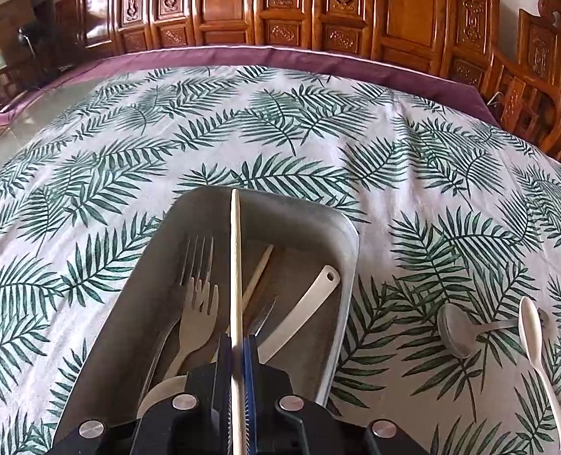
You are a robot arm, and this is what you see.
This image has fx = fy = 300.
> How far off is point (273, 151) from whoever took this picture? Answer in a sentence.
Point (273, 151) sits about 12.6 inches away.
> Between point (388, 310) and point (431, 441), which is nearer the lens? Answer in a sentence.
The closer one is point (431, 441).
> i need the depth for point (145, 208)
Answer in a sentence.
The camera is 10.3 inches from point (145, 208).
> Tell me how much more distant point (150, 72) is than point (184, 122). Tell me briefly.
6.5 inches behind.
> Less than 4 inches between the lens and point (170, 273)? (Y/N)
N
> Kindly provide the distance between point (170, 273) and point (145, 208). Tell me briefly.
Approximately 4.1 inches.
